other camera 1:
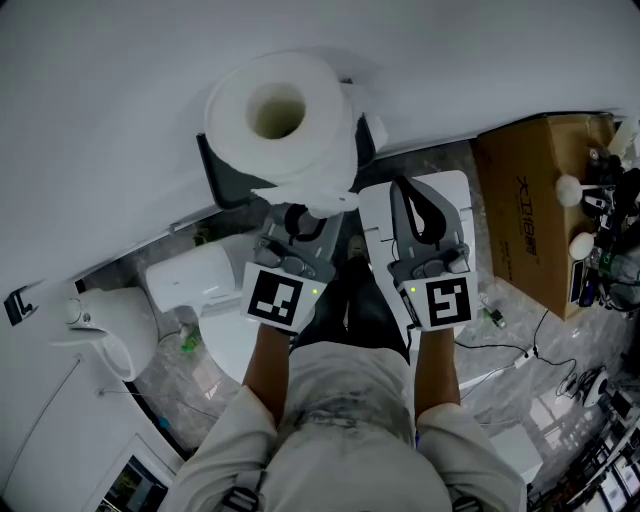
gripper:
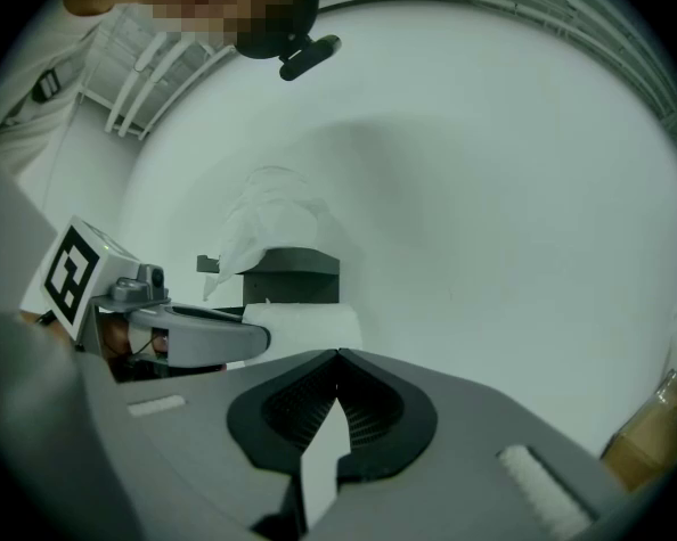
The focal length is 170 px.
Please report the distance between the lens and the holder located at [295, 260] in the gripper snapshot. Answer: approximately 14.4 cm
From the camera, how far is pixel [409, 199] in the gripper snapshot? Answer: approximately 20.4 cm
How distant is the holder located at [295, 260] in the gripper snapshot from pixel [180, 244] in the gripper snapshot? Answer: approximately 42.6 cm
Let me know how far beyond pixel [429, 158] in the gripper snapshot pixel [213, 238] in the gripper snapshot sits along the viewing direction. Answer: approximately 10.5 cm
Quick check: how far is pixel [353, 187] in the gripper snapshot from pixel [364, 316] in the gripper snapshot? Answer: approximately 17.6 cm
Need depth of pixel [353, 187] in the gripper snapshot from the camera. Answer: approximately 22.6 cm
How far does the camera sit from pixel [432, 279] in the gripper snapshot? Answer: approximately 19.1 cm
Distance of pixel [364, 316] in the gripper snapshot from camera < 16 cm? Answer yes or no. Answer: no
